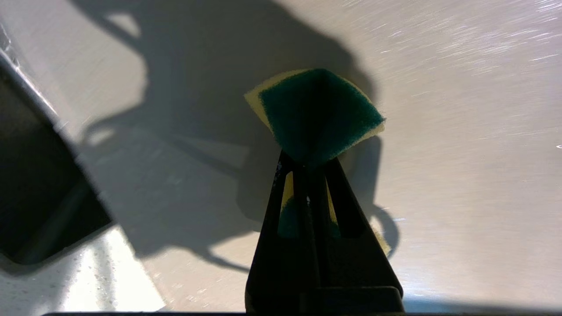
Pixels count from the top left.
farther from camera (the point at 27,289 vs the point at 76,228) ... The point at 76,228.
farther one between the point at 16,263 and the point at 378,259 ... The point at 16,263.
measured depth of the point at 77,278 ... 24.6 centimeters.
